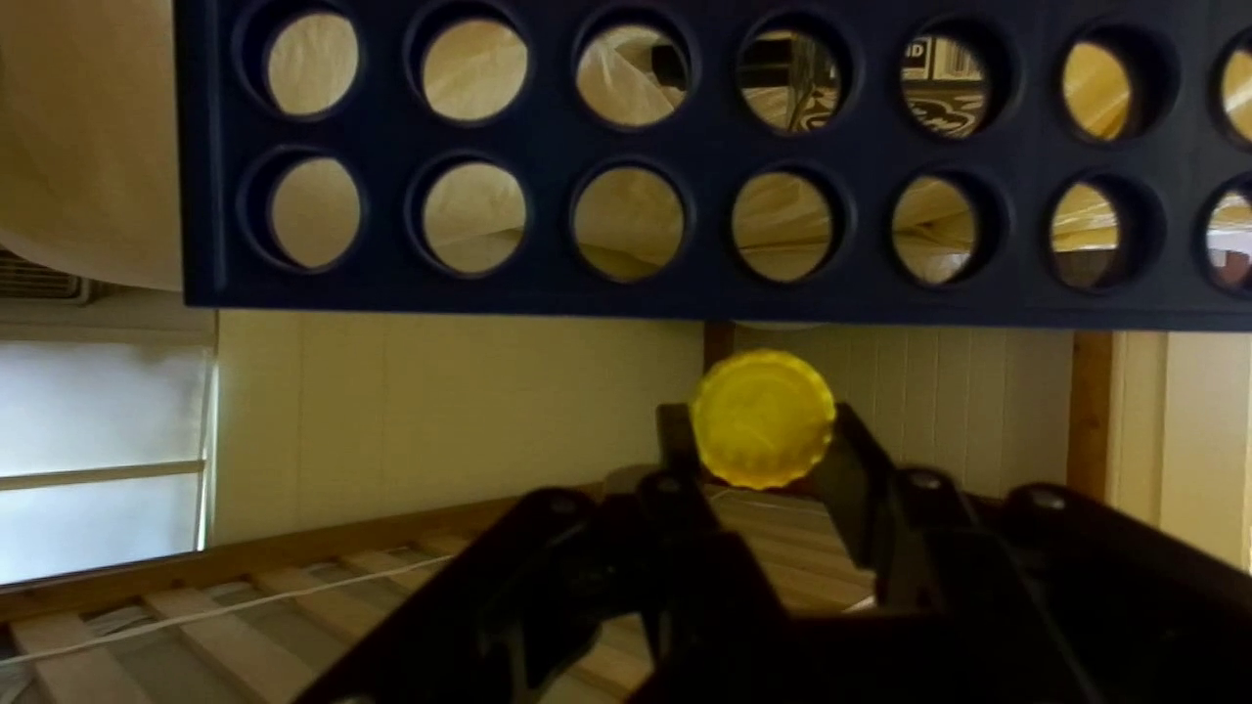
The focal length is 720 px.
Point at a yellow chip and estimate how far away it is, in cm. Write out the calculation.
Location: (763, 407)
Opposite edges: (754, 351), (774, 487)
Span in pixels = √((774 − 754)² + (487 − 351)²) = 137 px
Actual span ≈ 3.1 cm
Depth = focal length × actual span ÷ span in pixels = 720 × 3.1 ÷ 137 = 16.3 cm
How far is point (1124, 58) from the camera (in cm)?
15.9
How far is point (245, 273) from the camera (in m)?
0.149
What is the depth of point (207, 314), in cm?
115.7
